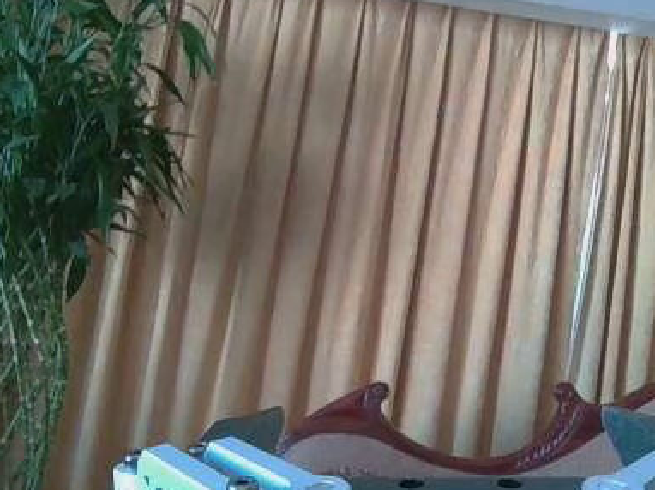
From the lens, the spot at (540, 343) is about 245.5 centimeters away.
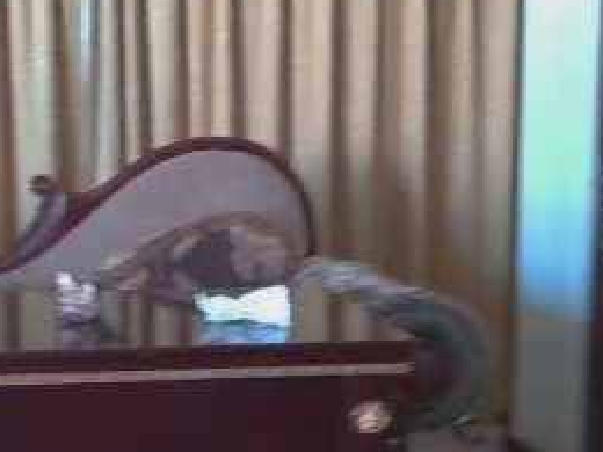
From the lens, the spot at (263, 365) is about 110.8 centimeters away.
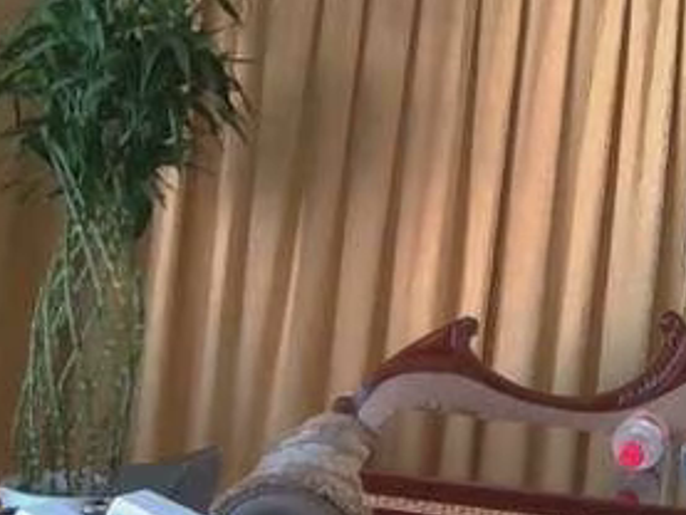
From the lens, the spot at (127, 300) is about 264.3 centimeters away.
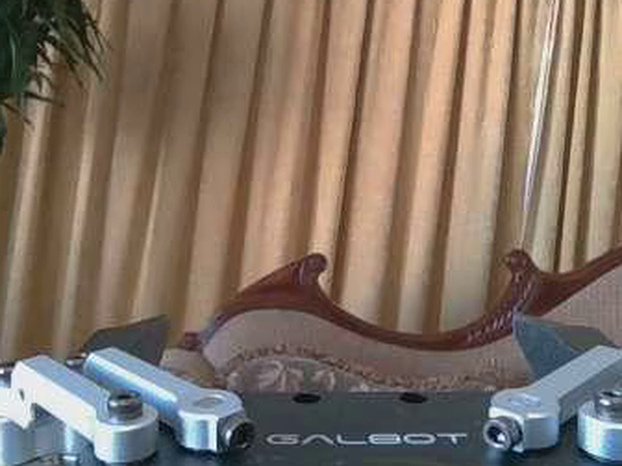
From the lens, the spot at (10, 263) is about 257.3 centimeters away.
